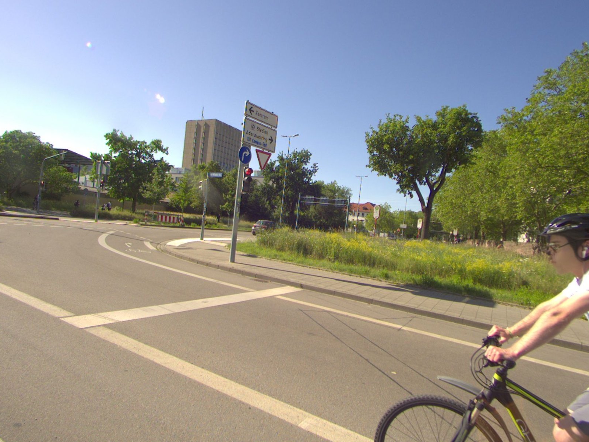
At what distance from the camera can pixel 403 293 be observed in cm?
1008

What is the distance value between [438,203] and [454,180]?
47.6 feet

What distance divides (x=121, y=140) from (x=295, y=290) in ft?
164

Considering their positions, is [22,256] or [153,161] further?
[153,161]

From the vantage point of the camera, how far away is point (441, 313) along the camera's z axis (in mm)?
8209

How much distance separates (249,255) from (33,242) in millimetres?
7383

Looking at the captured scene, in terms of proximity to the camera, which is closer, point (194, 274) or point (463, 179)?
point (194, 274)

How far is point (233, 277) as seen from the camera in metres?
10.1

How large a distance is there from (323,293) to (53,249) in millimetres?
8368

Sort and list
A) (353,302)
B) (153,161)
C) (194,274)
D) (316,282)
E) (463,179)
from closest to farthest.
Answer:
(353,302) < (194,274) < (316,282) < (463,179) < (153,161)

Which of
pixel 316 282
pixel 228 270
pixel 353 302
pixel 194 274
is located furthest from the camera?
pixel 228 270

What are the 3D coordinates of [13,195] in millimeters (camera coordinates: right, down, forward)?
(-38260, -3349, 48370)

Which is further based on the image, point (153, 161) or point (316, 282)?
point (153, 161)

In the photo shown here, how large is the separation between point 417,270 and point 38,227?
53.2 ft

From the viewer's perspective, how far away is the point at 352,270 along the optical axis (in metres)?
12.6

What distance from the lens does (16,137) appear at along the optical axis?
38.8m

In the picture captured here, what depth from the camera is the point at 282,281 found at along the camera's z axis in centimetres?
1014

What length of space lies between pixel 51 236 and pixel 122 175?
128 feet

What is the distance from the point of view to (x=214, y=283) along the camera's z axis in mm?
8715

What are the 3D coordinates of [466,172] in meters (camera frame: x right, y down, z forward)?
(22.58, -6.11, 48.61)

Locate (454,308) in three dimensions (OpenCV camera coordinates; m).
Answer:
(3.85, 2.04, 8.84)

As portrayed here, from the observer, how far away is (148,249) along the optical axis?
14072 mm

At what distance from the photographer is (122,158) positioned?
172ft
